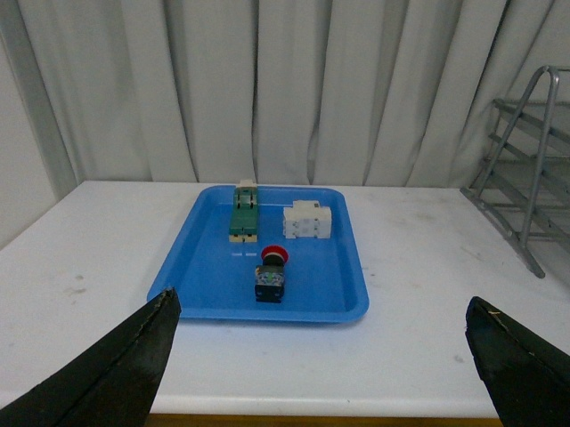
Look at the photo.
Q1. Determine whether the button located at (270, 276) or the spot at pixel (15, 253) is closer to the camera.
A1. the button located at (270, 276)

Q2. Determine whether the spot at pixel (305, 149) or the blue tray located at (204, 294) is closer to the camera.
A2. the blue tray located at (204, 294)

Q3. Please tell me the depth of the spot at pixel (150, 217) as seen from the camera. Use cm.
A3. approximately 64 cm

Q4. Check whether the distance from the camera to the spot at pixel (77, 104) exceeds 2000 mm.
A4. nope

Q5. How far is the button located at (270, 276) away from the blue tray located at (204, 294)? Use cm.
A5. approximately 9 cm

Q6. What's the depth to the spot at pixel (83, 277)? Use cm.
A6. approximately 50 cm

